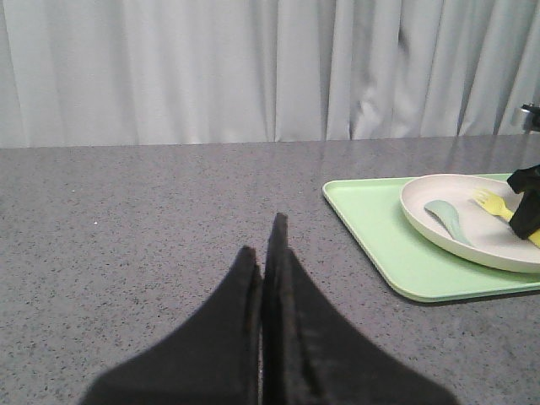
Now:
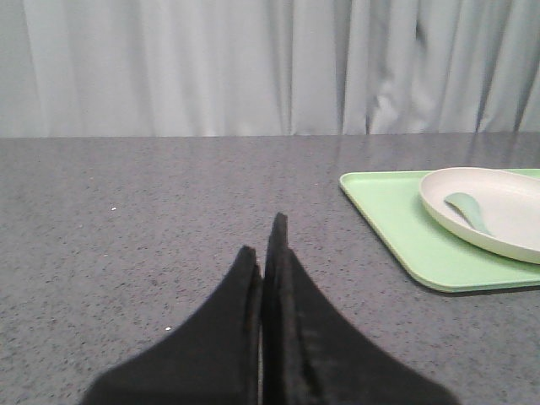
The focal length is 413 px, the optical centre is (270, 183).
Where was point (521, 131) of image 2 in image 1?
[500, 134]
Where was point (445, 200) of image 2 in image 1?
[426, 208]
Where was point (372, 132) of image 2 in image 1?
[355, 138]
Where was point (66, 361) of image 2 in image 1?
[47, 385]
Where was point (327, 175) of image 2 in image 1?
[311, 182]
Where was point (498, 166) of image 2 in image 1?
[478, 171]
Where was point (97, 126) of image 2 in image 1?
[79, 135]
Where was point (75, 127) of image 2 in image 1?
[57, 137]
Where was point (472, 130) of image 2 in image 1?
[453, 134]
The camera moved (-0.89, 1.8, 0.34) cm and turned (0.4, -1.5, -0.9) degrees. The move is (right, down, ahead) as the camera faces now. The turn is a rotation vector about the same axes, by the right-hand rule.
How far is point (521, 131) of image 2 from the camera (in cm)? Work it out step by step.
Match in image 1: (500, 134)
Lens distortion: small
Without the rotation = (500, 134) rotated by (-0.4, 1.5, 0.9) degrees = (515, 140)
Disparity in y = 140 - 131 = 9 px, too small to triangulate
Estimated depth ≈ 93.6 cm
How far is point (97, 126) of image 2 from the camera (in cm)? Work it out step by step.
Match in image 1: (79, 135)
Lens distortion: small
Without the rotation = (79, 135) rotated by (-0.4, 1.5, 0.9) degrees = (93, 136)
Disparity in y = 136 - 126 = 10 px
Pixels from centre = 136 - 183 = -47 px
Depth = (focal length * move down - pixels from centre * move ahead) / disparity = (413 * 1.8 - (-47) * 0.34) / 10 = (743.4 - (-15.98)) / 10 = 759.38 / 10 = 75.9 cm
